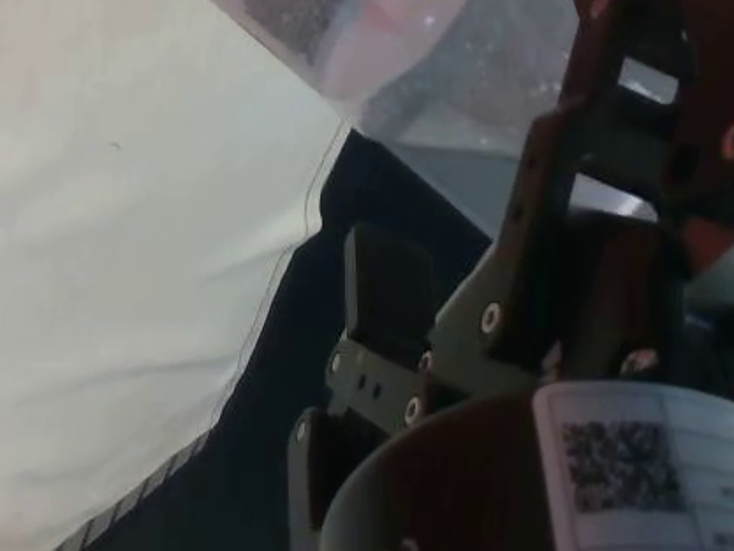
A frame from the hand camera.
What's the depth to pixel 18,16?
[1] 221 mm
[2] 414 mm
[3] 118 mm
2

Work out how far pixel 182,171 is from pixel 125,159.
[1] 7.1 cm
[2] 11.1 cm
1

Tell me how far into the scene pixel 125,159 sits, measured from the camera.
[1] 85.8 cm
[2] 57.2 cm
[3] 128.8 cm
2

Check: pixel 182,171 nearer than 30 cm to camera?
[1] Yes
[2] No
2

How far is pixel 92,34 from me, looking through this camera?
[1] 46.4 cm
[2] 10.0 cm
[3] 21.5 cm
1

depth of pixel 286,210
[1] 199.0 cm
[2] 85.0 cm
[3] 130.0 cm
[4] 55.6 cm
2

